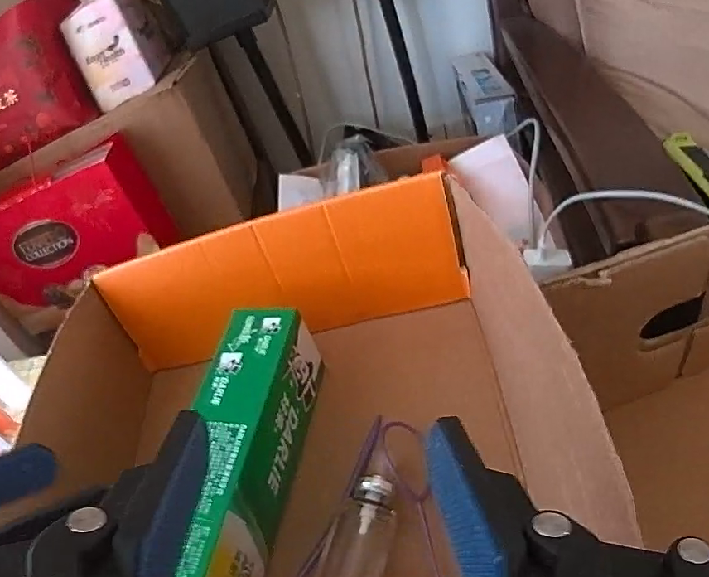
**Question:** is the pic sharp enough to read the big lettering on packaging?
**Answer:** Yes, though slightly soft

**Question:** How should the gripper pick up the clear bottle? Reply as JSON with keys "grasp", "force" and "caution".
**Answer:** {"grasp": "close the fingers around the sides of the body, below the metallic collar", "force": "light to moderate", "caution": "may be glass and slippery, and purple-framed item lies right beside it, so avoid snagging it"}

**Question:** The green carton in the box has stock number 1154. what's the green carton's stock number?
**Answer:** 1154

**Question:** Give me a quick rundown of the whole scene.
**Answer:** The gripper is over an open cardboard box holding a green DARLIE carton, a clear bottle and a thin purple-framed item that looks like glasses. Around it are more cardboard boxes, red packaging on the left, and a white cable on the right. Black stand legs and a pale wall or curtain are in the background.

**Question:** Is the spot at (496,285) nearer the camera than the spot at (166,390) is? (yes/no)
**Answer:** Yes

